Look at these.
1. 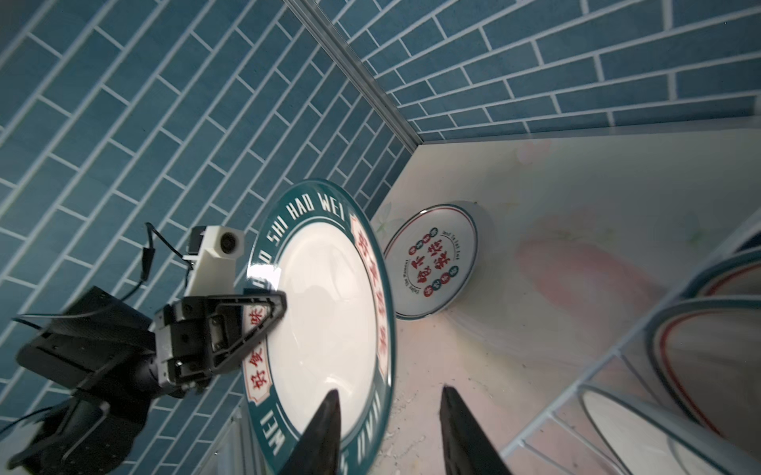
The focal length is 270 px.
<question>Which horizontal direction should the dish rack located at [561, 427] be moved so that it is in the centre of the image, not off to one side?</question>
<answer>left</answer>
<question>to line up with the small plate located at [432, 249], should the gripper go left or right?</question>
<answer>right</answer>
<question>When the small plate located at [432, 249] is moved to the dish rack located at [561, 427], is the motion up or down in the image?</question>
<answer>down</answer>
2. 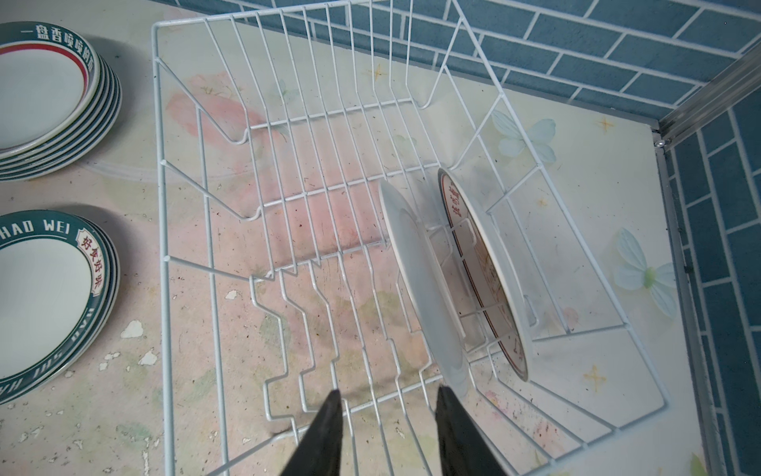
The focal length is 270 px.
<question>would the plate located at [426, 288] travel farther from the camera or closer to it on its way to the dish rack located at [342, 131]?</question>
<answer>farther</answer>
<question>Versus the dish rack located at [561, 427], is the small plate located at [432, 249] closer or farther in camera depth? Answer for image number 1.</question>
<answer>farther</answer>
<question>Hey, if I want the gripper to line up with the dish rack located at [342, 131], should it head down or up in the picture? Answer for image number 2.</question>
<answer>up</answer>
